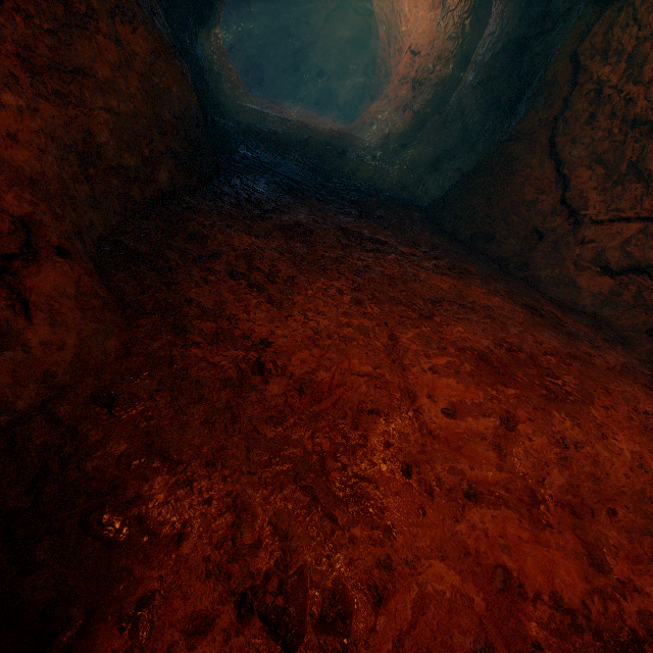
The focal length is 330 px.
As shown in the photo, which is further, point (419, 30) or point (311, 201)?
point (419, 30)

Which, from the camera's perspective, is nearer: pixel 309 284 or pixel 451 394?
pixel 451 394

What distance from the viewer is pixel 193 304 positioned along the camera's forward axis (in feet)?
6.34

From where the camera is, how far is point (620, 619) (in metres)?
1.29

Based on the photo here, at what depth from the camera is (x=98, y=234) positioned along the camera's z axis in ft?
6.90

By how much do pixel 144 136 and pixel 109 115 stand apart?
340 millimetres

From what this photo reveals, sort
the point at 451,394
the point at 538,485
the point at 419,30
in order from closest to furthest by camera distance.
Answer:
the point at 538,485 < the point at 451,394 < the point at 419,30

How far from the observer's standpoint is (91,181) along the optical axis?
207cm

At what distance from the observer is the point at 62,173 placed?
1.83m

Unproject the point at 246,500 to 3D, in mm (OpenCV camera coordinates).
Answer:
(-300, 651, 1223)

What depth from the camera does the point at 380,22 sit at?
1125 cm

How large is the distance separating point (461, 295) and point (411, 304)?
68 centimetres

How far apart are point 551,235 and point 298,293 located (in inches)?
139

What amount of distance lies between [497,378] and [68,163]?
295 centimetres

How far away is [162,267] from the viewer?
83.4 inches

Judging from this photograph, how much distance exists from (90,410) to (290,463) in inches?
32.4

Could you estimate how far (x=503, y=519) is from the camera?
145 cm

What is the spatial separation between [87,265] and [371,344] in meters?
1.64

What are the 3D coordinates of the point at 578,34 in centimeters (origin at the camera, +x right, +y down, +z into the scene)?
(321, -373, 417)

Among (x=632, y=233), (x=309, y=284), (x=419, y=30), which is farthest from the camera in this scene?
(x=419, y=30)

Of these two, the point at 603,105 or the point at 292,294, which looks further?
the point at 603,105

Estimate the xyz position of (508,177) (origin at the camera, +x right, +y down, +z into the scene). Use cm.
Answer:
(251, -206, 450)

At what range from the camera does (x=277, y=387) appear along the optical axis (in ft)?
5.57
